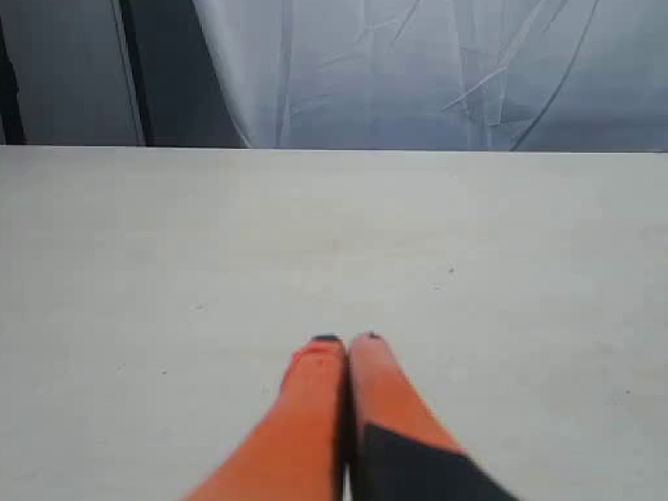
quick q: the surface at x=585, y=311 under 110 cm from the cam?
yes
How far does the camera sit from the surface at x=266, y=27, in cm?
Roughly 68.3 cm from the viewpoint.
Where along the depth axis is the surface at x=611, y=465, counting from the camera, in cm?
Depth: 34.1 cm.
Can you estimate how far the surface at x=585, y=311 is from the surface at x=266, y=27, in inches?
approx 17.5 in
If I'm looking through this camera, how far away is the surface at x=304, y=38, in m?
Estimated at 0.689 m.
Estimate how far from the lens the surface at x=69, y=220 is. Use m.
It's 0.557 m away.
